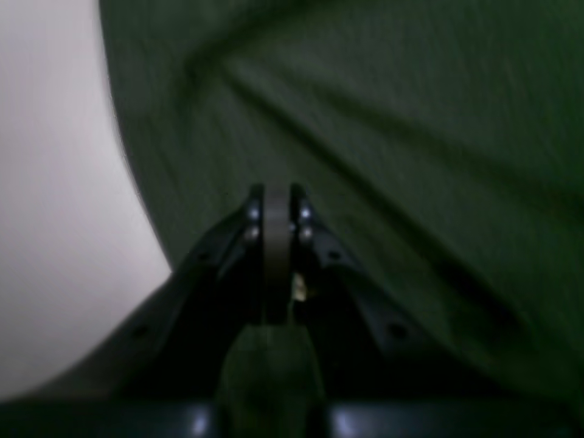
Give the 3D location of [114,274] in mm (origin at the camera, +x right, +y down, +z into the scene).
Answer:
(-91, 28, 163)

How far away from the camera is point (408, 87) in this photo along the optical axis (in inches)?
6.44

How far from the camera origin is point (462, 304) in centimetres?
14.9

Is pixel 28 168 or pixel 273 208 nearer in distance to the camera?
pixel 273 208

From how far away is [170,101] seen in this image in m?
0.162

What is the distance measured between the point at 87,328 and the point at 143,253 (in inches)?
2.01

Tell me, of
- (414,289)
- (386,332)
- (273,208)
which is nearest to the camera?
(386,332)

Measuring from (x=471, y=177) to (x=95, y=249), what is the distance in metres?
0.189

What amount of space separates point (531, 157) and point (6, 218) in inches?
10.58

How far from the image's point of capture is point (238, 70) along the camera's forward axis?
0.161 m

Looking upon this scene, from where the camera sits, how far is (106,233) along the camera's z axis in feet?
0.538

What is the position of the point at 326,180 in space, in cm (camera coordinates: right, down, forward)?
(1.5, -1.7, 15.0)

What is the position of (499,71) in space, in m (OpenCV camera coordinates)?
(0.096, -0.069, 0.160)

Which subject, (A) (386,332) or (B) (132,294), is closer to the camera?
(A) (386,332)

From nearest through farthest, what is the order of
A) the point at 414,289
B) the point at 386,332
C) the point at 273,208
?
the point at 386,332 < the point at 273,208 < the point at 414,289

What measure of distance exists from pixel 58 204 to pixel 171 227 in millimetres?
69

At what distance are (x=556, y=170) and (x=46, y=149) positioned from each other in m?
0.253

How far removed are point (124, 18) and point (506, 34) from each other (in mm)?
188

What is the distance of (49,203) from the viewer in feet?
0.552

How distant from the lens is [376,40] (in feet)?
0.541

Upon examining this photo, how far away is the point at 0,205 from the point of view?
17.2cm

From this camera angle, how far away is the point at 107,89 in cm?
16.6
